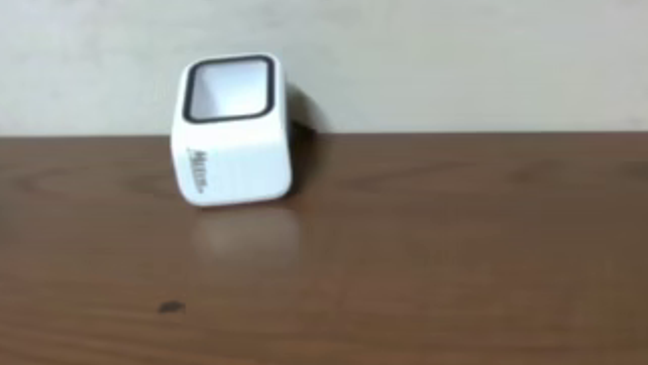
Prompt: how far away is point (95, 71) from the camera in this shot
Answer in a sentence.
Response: The range from the camera to point (95, 71) is 67.8 cm.

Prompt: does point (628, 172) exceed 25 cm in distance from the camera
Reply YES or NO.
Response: YES

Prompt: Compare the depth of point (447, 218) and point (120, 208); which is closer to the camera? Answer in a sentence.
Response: Looking at point (447, 218) and point (120, 208), the camera sits closer to point (447, 218).

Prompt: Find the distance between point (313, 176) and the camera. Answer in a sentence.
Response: Along the camera's viewing axis, point (313, 176) is 56.3 cm out.

